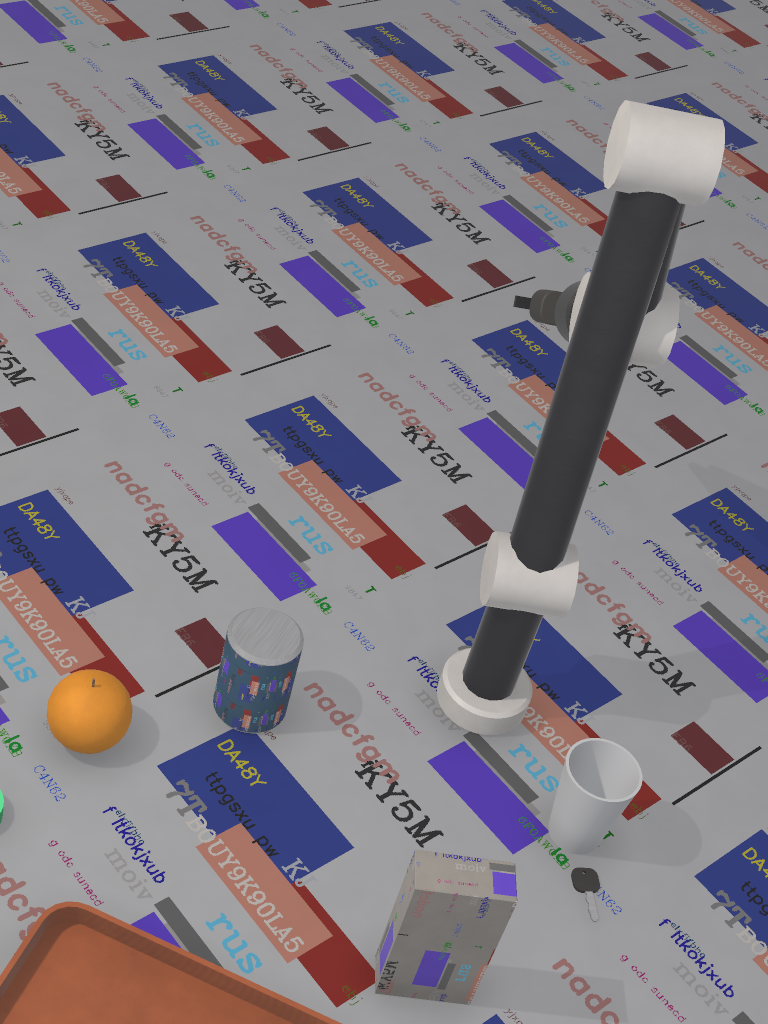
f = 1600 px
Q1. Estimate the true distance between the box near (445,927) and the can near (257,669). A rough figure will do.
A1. 0.3 meters

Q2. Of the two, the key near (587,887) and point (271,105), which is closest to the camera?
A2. The key near (587,887)

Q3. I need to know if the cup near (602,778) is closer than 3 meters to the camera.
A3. Yes

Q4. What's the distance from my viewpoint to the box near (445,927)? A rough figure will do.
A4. 1.3 meters

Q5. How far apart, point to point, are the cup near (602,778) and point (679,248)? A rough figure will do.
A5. 1.1 meters

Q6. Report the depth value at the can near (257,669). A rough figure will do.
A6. 1.5 meters

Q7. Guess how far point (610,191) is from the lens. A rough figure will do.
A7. 2.5 meters

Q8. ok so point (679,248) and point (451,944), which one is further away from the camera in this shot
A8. Point (679,248)

